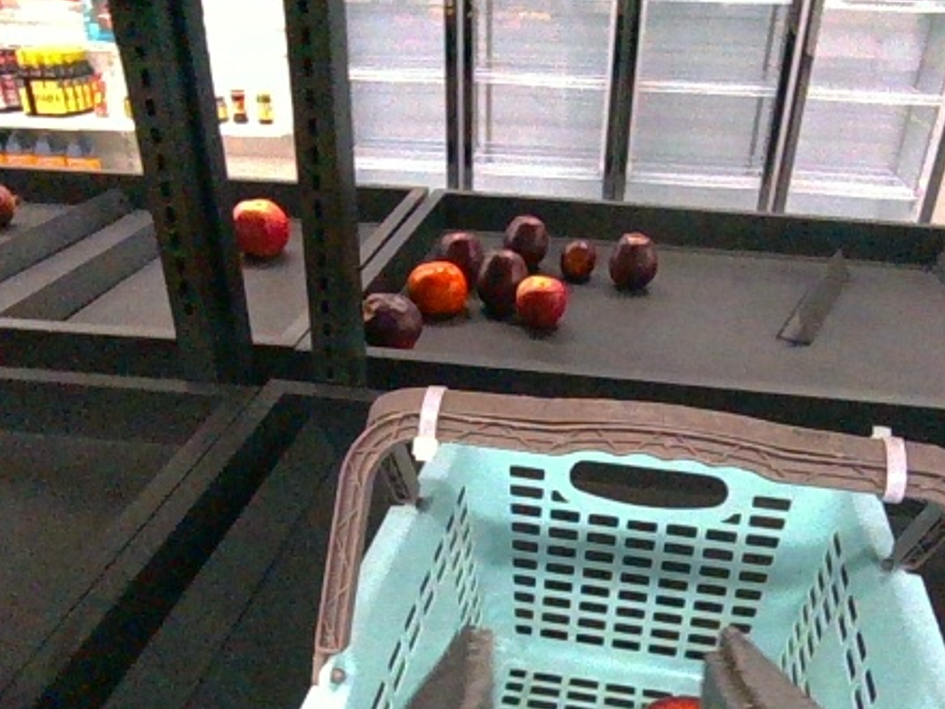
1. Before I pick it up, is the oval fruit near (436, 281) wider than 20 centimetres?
no
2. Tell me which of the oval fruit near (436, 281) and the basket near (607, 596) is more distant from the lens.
oval fruit
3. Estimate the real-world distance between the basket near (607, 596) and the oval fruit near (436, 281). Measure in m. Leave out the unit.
0.722
